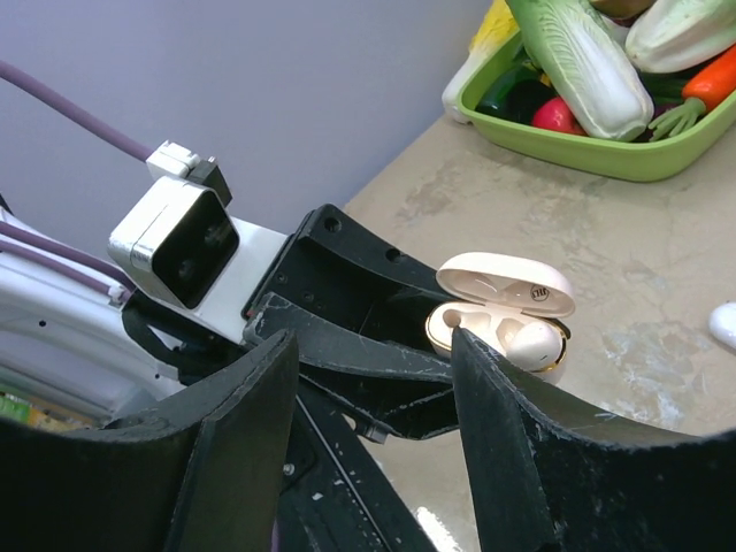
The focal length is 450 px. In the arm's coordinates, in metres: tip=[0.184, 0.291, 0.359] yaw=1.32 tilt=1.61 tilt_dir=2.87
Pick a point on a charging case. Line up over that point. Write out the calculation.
Charging case: pixel (507, 292)
Going straight down, the gripper lands at: (565, 547)
Error right in the image ≈ 0.042 m, after correcting for the viewing angle (in raw pixels, the point is left of the landing spot)
Error up in the image ≈ 0.027 m
Image right, in the arm's axes = (cos(yaw), sin(yaw)) = (cos(1.32), sin(1.32)) = (0.248, 0.969)
Image up, in the arm's axes = (-sin(yaw), cos(yaw)) = (-0.969, 0.248)
Move = error right × image right + error up × image up = 0.042 × (0.248, 0.969) + 0.027 × (-0.969, 0.248) = (-0.016, 0.047) m
New position = tip + move = (0.184, 0.291) + (-0.016, 0.047) = (0.168, 0.338) m
Distance to move = √((-0.016)² + 0.047²) = 0.050 m
Lined up before the move (within 0.02 m)? 0.050 ≥ 0.02, so no
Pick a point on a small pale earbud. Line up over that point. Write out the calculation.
Small pale earbud: pixel (535, 347)
Going straight down, the gripper lands at: (565, 547)
Error right in the image ≈ 0.046 m, after correcting for the viewing angle (in raw pixels, the point is left of the landing spot)
Error up in the image ≈ 0.001 m
Image right, in the arm's axes = (cos(yaw), sin(yaw)) = (cos(1.32), sin(1.32)) = (0.248, 0.969)
Image up, in the arm's axes = (-sin(yaw), cos(yaw)) = (-0.969, 0.248)
Move = error right × image right + error up × image up = 0.046 × (0.248, 0.969) + 0.001 × (-0.969, 0.248) = (0.010, 0.045) m
New position = tip + move = (0.184, 0.291) + (0.010, 0.045) = (0.194, 0.336) m
Distance to move = √(0.010² + 0.045²) = 0.046 m
Lined up before the move (within 0.02 m)? 0.046 ≥ 0.02, so no
